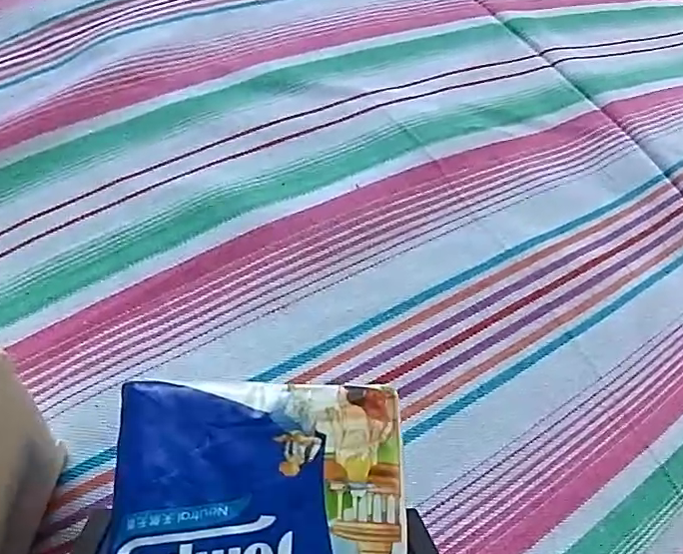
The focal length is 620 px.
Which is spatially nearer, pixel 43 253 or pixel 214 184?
pixel 43 253

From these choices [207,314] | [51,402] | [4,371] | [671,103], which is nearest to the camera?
[4,371]

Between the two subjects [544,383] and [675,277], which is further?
[675,277]

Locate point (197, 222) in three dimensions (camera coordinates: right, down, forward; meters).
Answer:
(-0.041, -0.016, 0.173)

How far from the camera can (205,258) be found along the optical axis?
166 millimetres

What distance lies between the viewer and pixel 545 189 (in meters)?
0.206

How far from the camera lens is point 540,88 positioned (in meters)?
0.242

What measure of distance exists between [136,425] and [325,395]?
0.034 metres

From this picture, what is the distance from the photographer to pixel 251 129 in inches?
7.78

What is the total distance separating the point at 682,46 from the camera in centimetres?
31.0

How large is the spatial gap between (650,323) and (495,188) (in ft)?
0.223

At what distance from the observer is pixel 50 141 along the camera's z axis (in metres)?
0.183

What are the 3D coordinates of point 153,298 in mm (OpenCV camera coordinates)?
(-49, 5, 157)

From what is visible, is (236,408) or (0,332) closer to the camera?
(236,408)

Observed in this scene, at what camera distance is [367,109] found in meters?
0.212

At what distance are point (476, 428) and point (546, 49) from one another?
19.3cm

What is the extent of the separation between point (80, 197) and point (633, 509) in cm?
18.2

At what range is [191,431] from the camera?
0.102 m

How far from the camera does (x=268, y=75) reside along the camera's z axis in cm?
21.5

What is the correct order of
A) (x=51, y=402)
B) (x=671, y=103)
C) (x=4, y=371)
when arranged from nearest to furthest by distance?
(x=4, y=371) → (x=51, y=402) → (x=671, y=103)

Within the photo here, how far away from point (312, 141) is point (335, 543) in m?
0.137

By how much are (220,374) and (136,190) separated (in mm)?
66

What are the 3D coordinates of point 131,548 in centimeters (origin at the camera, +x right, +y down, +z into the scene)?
(-3.4, 4.5, 9.0)
